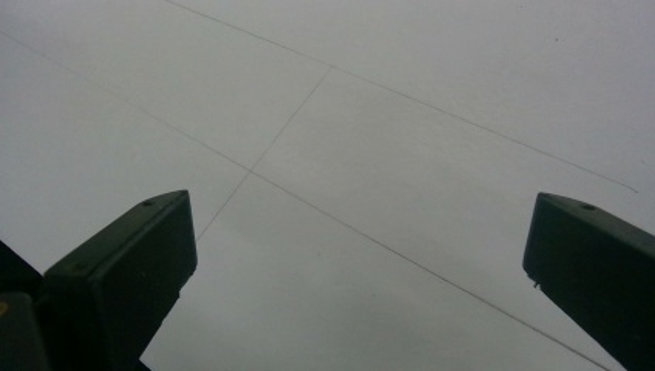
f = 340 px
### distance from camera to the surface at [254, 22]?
25.8 cm

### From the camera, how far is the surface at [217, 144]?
21.3 cm

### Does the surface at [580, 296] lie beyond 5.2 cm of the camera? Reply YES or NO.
YES

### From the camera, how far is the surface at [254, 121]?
21.8 cm

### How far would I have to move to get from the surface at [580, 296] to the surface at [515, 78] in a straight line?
18.2 cm

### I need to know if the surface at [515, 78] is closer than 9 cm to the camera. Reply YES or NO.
NO

